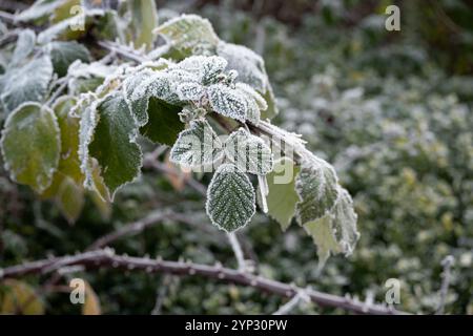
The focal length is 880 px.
lens-to-green leaf near <111, 144> distance (inches): 22
